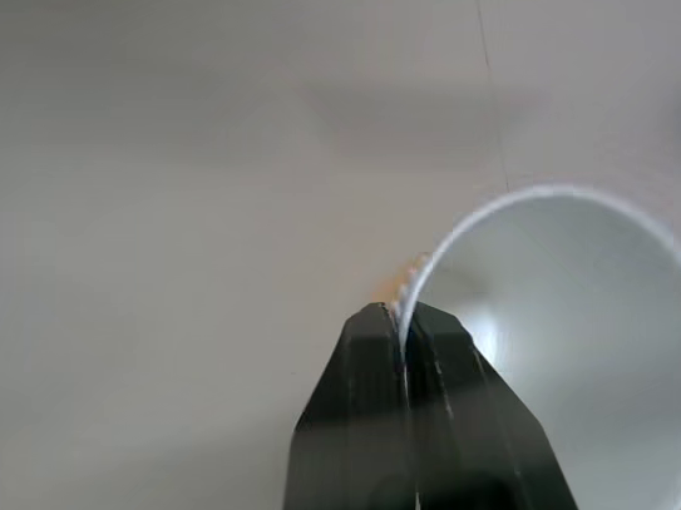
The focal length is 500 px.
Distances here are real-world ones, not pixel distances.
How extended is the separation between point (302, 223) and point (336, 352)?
112mm

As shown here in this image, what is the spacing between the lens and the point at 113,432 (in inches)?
5.83

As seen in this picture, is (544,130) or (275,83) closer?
(275,83)

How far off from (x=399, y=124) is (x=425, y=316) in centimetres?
13.2

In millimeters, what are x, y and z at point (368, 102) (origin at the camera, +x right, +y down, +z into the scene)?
(11, -59, 193)

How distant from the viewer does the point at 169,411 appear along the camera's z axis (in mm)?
153

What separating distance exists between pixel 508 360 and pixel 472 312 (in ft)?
0.058

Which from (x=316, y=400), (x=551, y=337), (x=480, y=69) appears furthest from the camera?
(x=480, y=69)

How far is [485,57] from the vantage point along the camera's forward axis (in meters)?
0.218

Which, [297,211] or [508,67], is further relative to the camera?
[508,67]

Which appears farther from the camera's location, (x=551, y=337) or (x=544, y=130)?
(x=544, y=130)

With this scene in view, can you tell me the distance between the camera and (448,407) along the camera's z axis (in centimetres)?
6.3

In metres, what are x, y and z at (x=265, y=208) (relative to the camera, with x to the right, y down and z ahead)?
(-0.026, -0.016, 0.176)

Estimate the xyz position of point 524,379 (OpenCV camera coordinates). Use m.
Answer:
(0.053, 0.036, 0.140)

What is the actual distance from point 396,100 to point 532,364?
0.115m

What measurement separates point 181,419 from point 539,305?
0.365 feet

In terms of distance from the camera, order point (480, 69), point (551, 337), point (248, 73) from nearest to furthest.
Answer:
point (551, 337) → point (248, 73) → point (480, 69)

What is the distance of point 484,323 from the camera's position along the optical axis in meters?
0.149

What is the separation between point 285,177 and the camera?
17.9cm

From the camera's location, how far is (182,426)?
153 mm

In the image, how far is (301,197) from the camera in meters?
0.181

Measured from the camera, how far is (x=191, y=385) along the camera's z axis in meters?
0.157

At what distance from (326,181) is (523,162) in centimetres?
9.8
